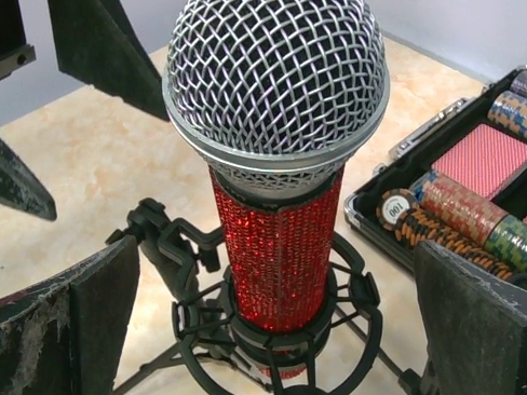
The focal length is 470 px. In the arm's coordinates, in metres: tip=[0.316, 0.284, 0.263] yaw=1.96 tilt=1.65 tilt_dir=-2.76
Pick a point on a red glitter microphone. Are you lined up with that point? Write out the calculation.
Red glitter microphone: pixel (276, 81)
Going straight down, the gripper lands at: (276, 250)
Gap right in the picture ≈ 0.008 m
Gap up in the picture ≈ -0.010 m (measured in the arm's xy plane; from this camera angle, the point appears above the landing spot)
Picture right, in the arm's axes = (cos(yaw), sin(yaw)) = (cos(1.96), sin(1.96)) = (-0.379, 0.925)
Picture up, in the arm's axes = (-sin(yaw), cos(yaw)) = (-0.925, -0.379)
Move = gap right * picture right + gap up * picture up = 0.008 * (-0.379, 0.925) + (-0.010) * (-0.925, -0.379) = (0.006, 0.011) m
New position = tip + move = (0.316, 0.284) + (0.006, 0.011) = (0.322, 0.295) m
Distance to move = sqrt(0.006^2 + 0.011^2) = 0.013 m
Lined up (within 0.02 m)? 0.013 < 0.02, so yes
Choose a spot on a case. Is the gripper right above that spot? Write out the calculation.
Case: pixel (438, 134)
Going straight down, the gripper lands at: (276, 250)
Gap right in the picture ≈ 0.141 m
Gap up in the picture ≈ 0.283 m
Picture right, in the arm's axes = (cos(yaw), sin(yaw)) = (cos(1.96), sin(1.96)) = (-0.379, 0.925)
Picture up, in the arm's axes = (-sin(yaw), cos(yaw)) = (-0.925, -0.379)
Move = gap right * picture right + gap up * picture up = 0.141 * (-0.379, 0.925) + 0.283 * (-0.925, -0.379) = (-0.315, 0.023) m
New position = tip + move = (0.316, 0.284) + (-0.315, 0.023) = (0.001, 0.307) m
Distance to move = sqrt((-0.315)^2 + 0.023^2) = 0.316 m
Lined up (within 0.02 m)? 0.316 >= 0.02, so no
